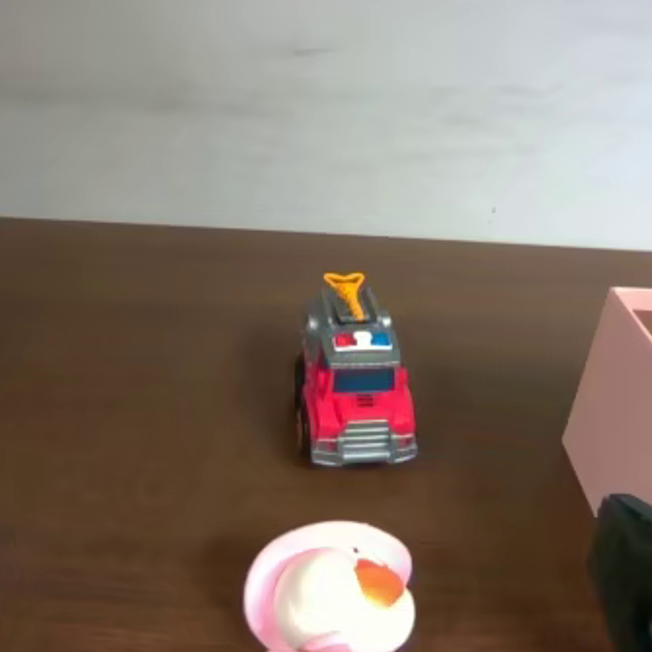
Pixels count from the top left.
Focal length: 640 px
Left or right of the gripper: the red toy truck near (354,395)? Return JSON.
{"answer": "right"}
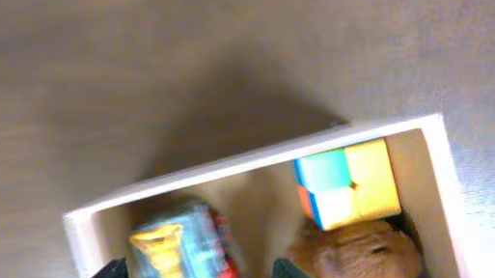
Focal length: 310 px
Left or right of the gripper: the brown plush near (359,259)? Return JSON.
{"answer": "right"}
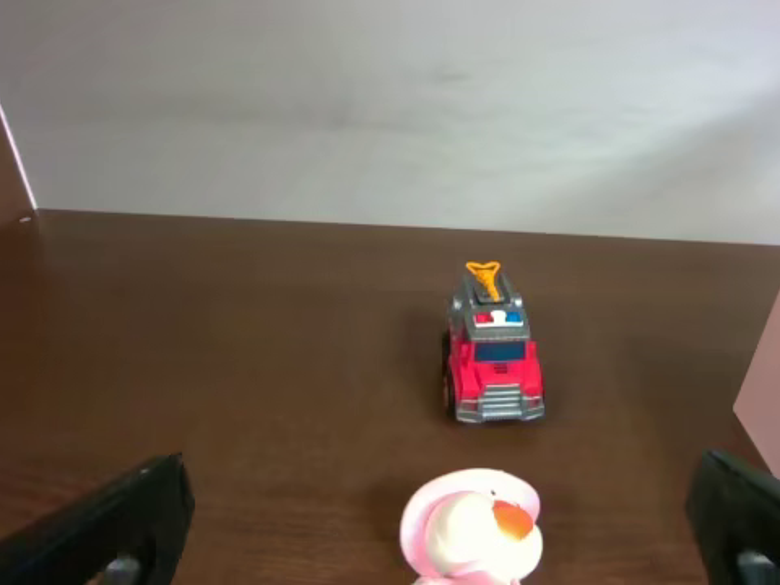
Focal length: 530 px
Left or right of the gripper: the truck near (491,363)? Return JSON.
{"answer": "right"}
